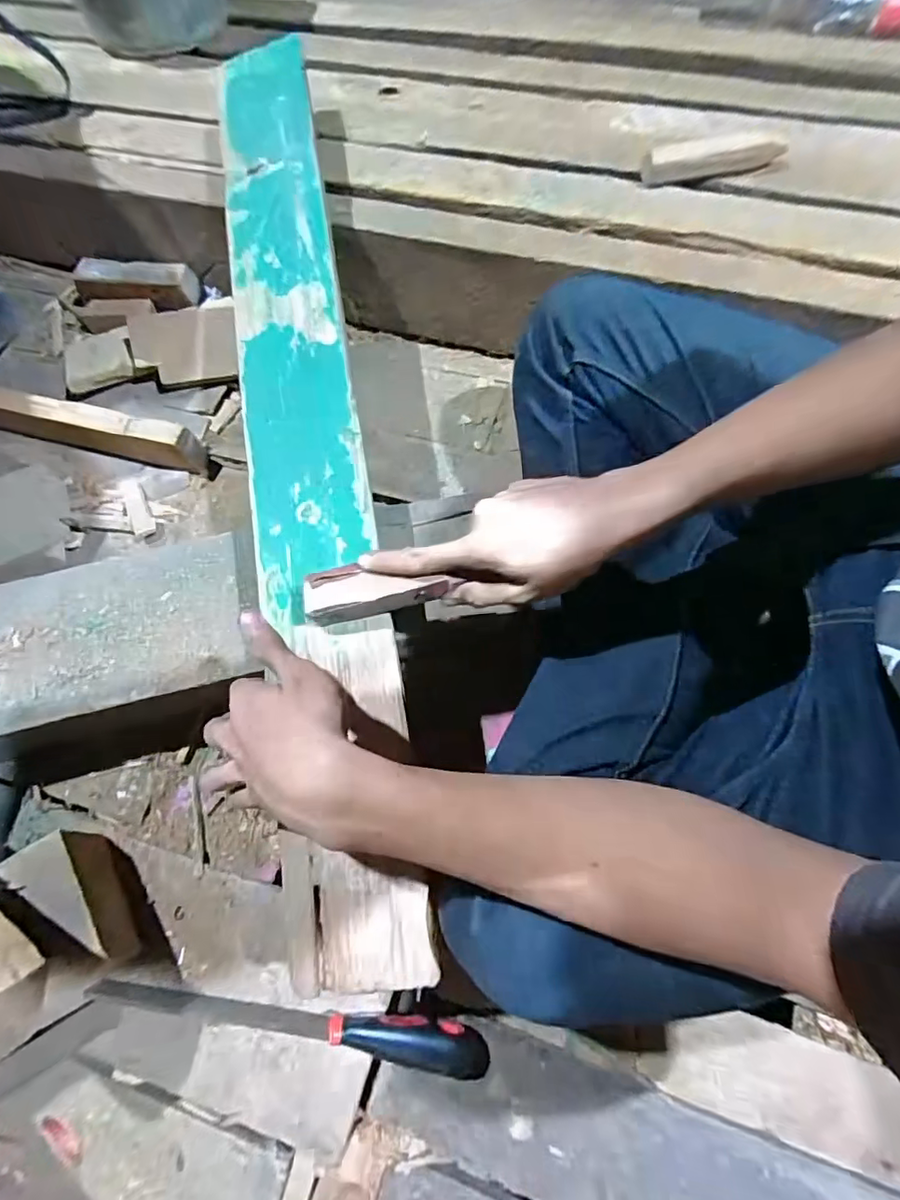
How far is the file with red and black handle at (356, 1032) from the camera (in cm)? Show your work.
Edge pixels: (101, 979), (489, 1068)
True size: about 30.7 cm
Size in the image = sqrt((489 - 101)^2 + (1068 - 979)^2) = 398 px
Focal length: about 540 px
Distance = focal length * true size / size in the image = 540 * 30.7 / 398 = 41.7 cm
